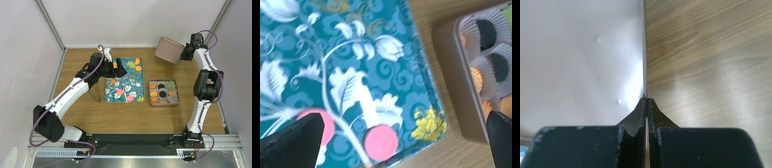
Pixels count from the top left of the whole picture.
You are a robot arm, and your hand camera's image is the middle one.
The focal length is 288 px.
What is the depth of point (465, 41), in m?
0.42
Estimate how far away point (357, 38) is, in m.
0.35
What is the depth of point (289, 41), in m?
0.32
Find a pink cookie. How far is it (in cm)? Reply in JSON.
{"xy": [381, 141], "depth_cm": 35.6}
